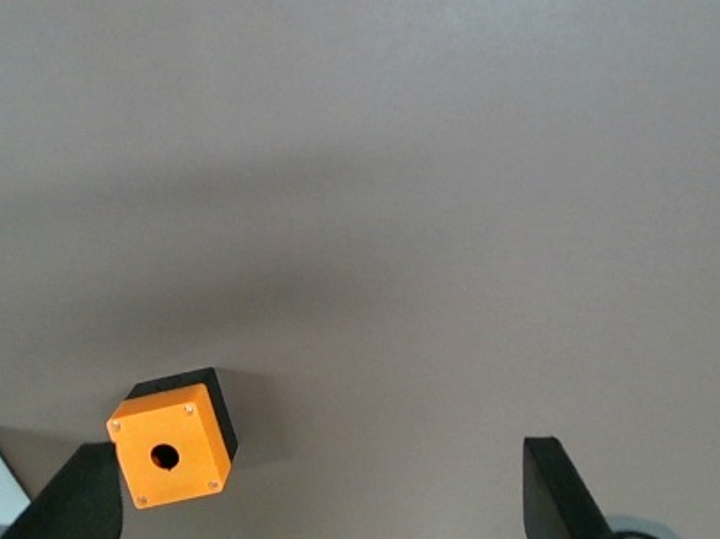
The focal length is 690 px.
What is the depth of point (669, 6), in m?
0.505
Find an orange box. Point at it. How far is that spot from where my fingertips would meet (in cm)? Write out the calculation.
Where the fingertips would meet: pixel (322, 451), depth ≈ 16.4 cm
Orange box: pixel (172, 433), depth ≈ 51.5 cm
Ahead = object depth - fingertip depth = 51.5 - 16.4 = 35.1 cm
Right of the fingertips ≈ -13.6 cm
Down from the fingertips ≈ 11.5 cm
Distance = √(ahead² + right² + down²) = √(35.1² + (-13.6)² + 11.5²) = 39.4 cm
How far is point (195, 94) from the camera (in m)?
0.526
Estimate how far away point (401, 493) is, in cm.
59.1
